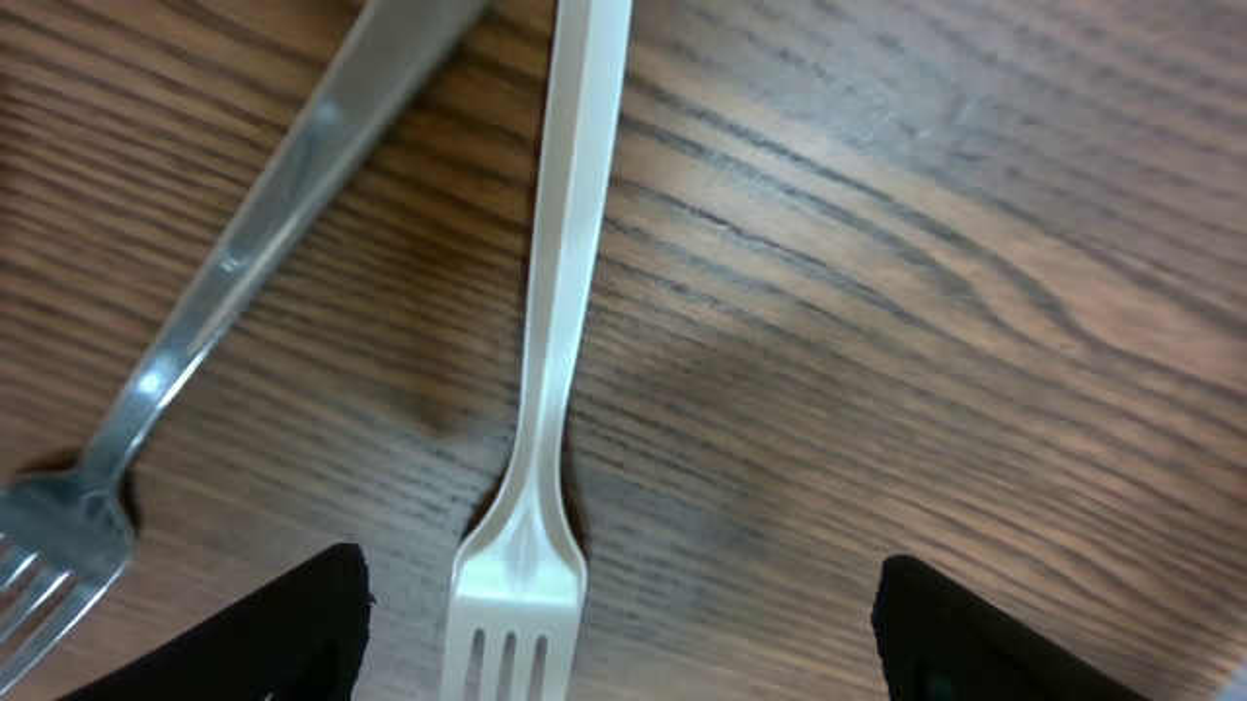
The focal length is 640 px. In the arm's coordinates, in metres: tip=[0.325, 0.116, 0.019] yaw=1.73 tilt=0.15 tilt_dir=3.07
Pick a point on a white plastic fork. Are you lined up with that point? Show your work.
White plastic fork: at (536, 370)
Spot straight below the gripper: (616, 487)
Error right in the picture: about -0.013 m
Error up in the picture: about 0.024 m
Picture right, in the arm's axes = (cos(yaw), sin(yaw)) = (cos(1.73), sin(1.73)) = (-0.159, 0.987)
Picture up, in the arm's axes = (-sin(yaw), cos(yaw)) = (-0.987, -0.159)
Move = error right * picture right + error up * picture up = -0.013 * (-0.159, 0.987) + 0.024 * (-0.987, -0.159) = (-0.022, -0.017) m
Goal = tip + move = (0.325, 0.116) + (-0.022, -0.017) = (0.303, 0.099) m
Distance to move = sqrt((-0.022)^2 + (-0.017)^2) = 0.028 m
Lined up (within 0.02 m)? 0.028 >= 0.02, so no
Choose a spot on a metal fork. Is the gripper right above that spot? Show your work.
Metal fork: at (205, 310)
Spot straight below the gripper: (616, 487)
Error right in the picture: about -0.070 m
Error up in the picture: about 0.035 m
Picture right, in the arm's axes = (cos(yaw), sin(yaw)) = (cos(1.73), sin(1.73)) = (-0.159, 0.987)
Picture up, in the arm's axes = (-sin(yaw), cos(yaw)) = (-0.987, -0.159)
Move = error right * picture right + error up * picture up = -0.070 * (-0.159, 0.987) + 0.035 * (-0.987, -0.159) = (-0.023, -0.075) m
Goal = tip + move = (0.325, 0.116) + (-0.023, -0.075) = (0.302, 0.041) m
Distance to move = sqrt((-0.023)^2 + (-0.075)^2) = 0.078 m
Lined up (within 0.02 m)? 0.078 >= 0.02, so no
